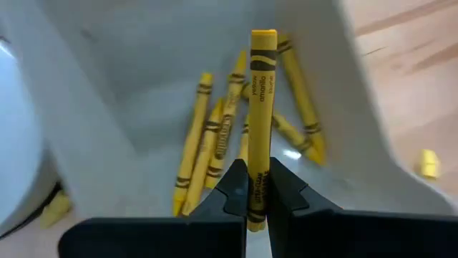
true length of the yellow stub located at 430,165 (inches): 0.9
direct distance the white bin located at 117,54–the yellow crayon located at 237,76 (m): 0.074
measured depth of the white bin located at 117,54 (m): 0.137
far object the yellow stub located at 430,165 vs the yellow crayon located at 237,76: yellow stub
